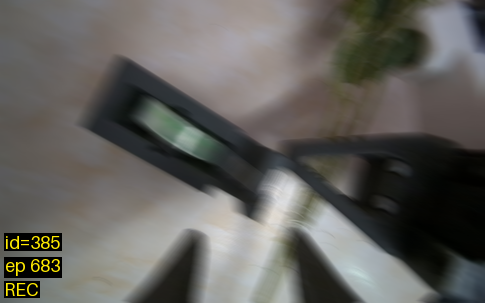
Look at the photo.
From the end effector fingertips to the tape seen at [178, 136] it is 6.5 cm.
